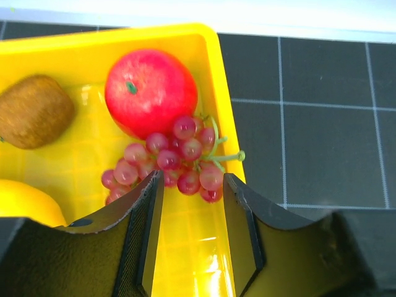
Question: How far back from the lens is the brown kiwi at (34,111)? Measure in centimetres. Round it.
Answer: 20 centimetres

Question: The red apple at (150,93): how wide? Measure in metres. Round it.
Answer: 0.07 metres

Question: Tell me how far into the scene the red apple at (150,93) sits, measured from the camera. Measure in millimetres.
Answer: 183 millimetres

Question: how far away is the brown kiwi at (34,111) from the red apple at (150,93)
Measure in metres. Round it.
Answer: 0.11 metres

